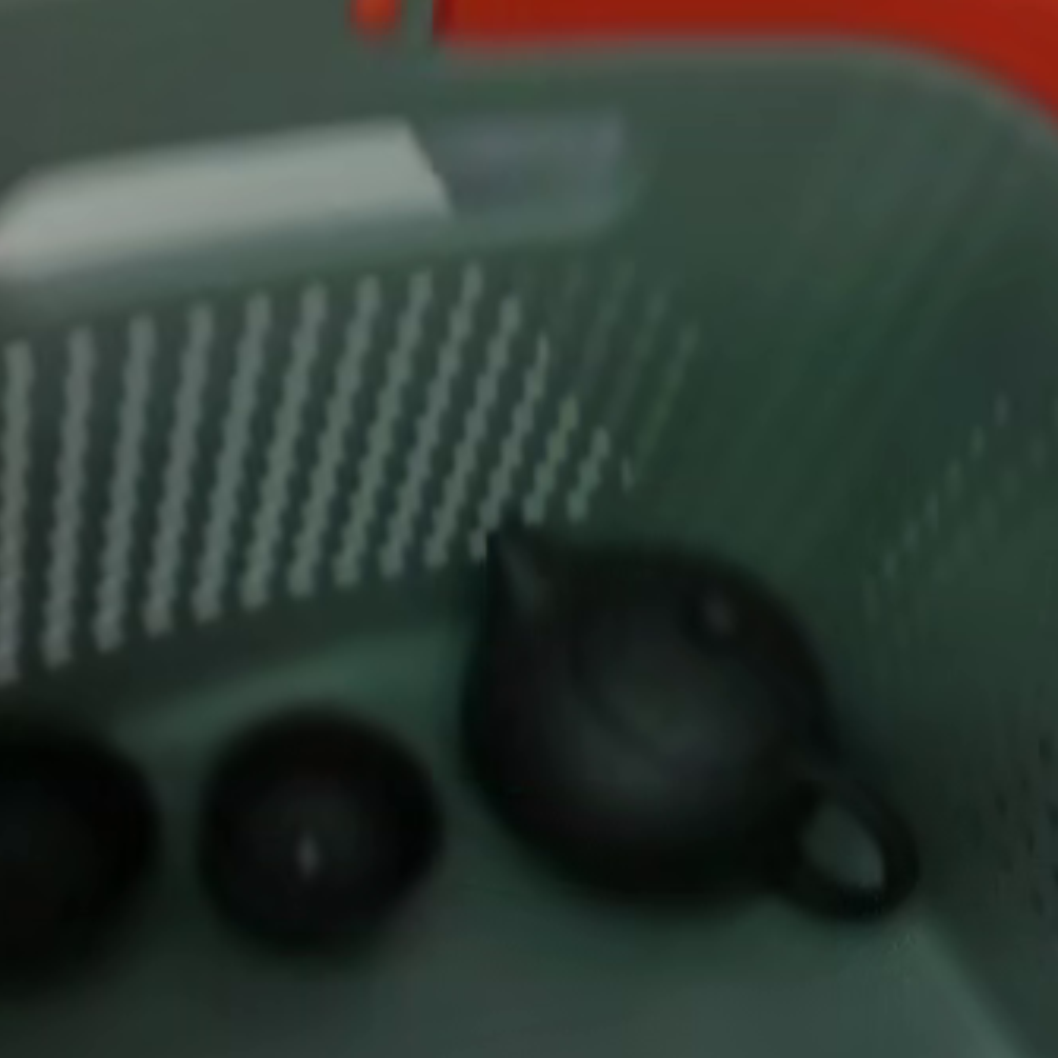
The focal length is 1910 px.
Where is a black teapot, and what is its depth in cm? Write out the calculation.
Location: (645, 693)
Edges: (675, 893), (723, 565)
Apparent size = sqrt((723 - 675)**2 + (893 - 565)**2) = 331 px
Real size ~ 6.8 cm
Distance from the camera = focal length * real size / apparent size = 1910 * 6.8 / 331 = 39.2 cm
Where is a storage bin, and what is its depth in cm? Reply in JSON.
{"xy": [863, 260], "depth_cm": 36.6}
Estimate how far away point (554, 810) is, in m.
0.377
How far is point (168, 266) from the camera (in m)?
0.315
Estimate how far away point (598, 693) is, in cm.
37.5
